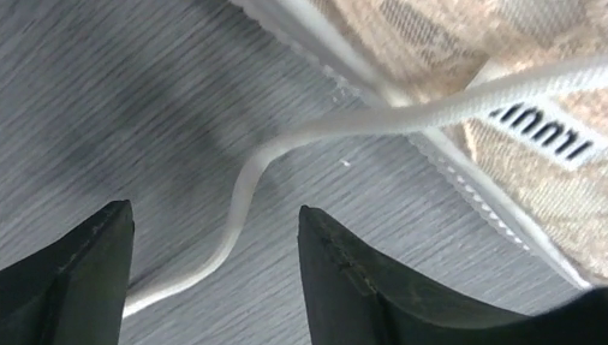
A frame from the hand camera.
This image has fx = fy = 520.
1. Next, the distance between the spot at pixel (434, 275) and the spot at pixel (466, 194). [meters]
0.048 meters
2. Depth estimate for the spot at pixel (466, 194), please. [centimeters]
16.4 centimeters or so.
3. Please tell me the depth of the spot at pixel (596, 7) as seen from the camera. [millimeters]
Maybe 84 millimeters.
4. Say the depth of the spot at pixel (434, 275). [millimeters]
Its depth is about 201 millimeters.
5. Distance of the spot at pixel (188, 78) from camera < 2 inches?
no
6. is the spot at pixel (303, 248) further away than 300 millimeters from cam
no
